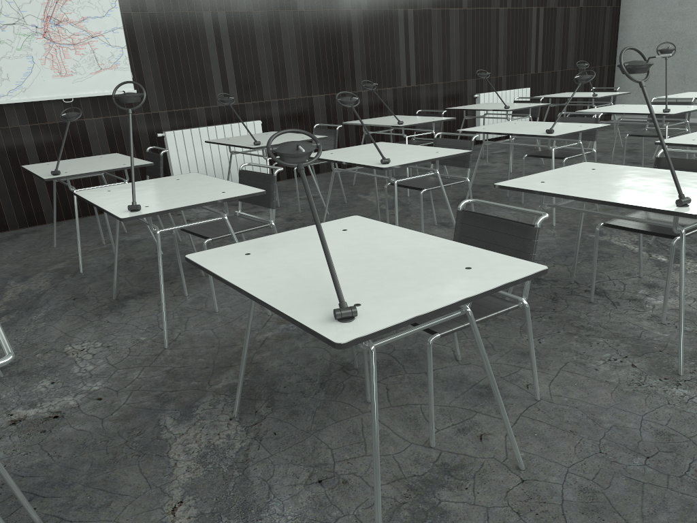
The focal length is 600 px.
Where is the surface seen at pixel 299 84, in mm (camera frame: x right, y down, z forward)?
(-546, -1955, 6682)

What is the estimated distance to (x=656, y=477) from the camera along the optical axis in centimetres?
179

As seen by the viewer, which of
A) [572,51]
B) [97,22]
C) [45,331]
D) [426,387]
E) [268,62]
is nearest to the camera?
[426,387]

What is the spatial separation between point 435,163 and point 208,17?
10.1 ft

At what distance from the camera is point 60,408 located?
239 centimetres

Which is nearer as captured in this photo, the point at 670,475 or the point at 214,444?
the point at 670,475

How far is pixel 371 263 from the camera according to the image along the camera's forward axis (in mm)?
1764

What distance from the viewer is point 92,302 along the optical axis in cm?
350

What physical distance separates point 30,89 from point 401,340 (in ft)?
13.7

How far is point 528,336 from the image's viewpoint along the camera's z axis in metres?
2.07

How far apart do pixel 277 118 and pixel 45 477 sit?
16.9ft

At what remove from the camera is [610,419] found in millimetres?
2077

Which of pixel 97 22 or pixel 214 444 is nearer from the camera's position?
pixel 214 444

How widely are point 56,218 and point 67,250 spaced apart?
1121 millimetres

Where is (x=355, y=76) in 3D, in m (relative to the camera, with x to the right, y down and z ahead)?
(0.08, -2.17, 7.09)

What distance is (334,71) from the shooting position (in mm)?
6908

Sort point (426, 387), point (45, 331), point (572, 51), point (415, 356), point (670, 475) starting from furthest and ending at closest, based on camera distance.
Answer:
1. point (572, 51)
2. point (45, 331)
3. point (415, 356)
4. point (426, 387)
5. point (670, 475)

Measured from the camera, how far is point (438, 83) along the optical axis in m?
7.84

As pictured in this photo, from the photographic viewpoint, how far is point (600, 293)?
3.11 m

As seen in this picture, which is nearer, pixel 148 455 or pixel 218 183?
pixel 148 455

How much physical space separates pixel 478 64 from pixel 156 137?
4.53 metres

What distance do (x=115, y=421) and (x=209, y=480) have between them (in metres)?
0.57

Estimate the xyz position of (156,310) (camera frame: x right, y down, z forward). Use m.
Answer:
(-1.05, 0.27, 3.31)
